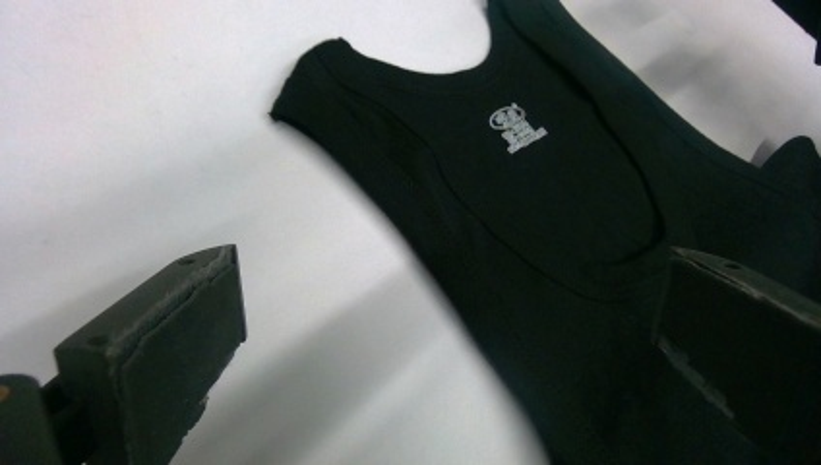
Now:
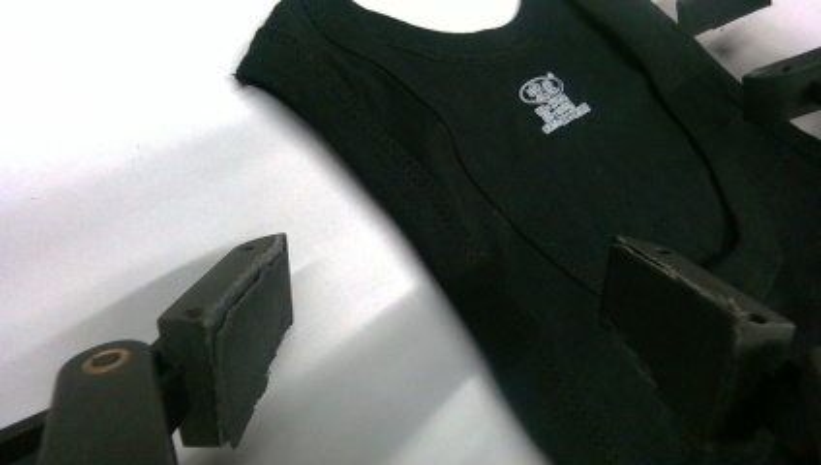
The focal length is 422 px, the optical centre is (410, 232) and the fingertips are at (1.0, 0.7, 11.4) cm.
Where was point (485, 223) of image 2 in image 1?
[463, 224]
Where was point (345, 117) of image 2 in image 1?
[355, 145]
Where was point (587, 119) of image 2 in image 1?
[544, 140]
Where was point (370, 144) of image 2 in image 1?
[374, 165]
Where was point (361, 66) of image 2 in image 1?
[365, 105]
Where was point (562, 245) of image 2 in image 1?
[523, 240]
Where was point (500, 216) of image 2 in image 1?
[475, 218]
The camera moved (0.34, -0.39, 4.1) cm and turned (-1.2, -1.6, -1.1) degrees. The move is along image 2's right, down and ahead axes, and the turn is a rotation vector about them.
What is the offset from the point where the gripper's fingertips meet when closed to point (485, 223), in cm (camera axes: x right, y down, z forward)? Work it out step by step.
In image 1: (463, 224)
Lens distortion: small
Corrected for the turn = (463, 224) rotated by (1.2, 1.6, 1.1) degrees = (475, 216)
Shift in x = 475 − 485 = -10 px
Pixels from centre = 475 − 410 = 65 px
Depth = (focal length × move right − pixels from centre × move ahead) ÷ shift = (422 × 0.34 − 65 × 4.1) ÷ (-10) = (143.48 − 266.5) ÷ (-10) = -123.02 ÷ (-10) = 12.3 cm
Right of the camera = (x − centre x) × depth ÷ focal length = (485 − 410) × 12.3 ÷ 422 = 2.2 cm
Down from the camera = (y − centre y) × depth ÷ focal length = (223 − 232) × 12.3 ÷ 422 = -0.3 cm
Offset = (right, down, depth) − fingertips = (2.2, -0.3, 12.3) − (1.0, 0.7, 11.4) = (1.2, -1.0, 0.9) cm
Would the fingertips close on that exact spot? maybe
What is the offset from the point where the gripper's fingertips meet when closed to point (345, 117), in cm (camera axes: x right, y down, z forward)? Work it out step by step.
In image 1: (355, 145)
Lens distortion: small
Corrected for the turn = (355, 145) rotated by (1.2, 1.6, 1.1) degrees = (368, 135)
Shift in x = 368 − 345 = 23 px
Pixels from centre = 368 − 410 = -42 px
Depth = (focal length × move right − pixels from centre × move ahead) ÷ shift = (422 × 0.34 − (-42) × 4.1) ÷ 23 = (143.48 − (-172.2)) ÷ 23 = 315.68 ÷ 23 = 13.7 cm
Right of the camera = (x − centre x) × depth ÷ focal length = (345 − 410) × 13.7 ÷ 422 = -2.1 cm
Down from the camera = (y − centre y) × depth ÷ focal length = (117 − 232) × 13.7 ÷ 422 = -3.7 cm
Offset = (right, down, depth) − fingertips = (-2.1, -3.7, 13.7) − (1.0, 0.7, 11.4) = (-3.1, -4.4, 2.3) cm
Would the fingertips close on that exact spot? no
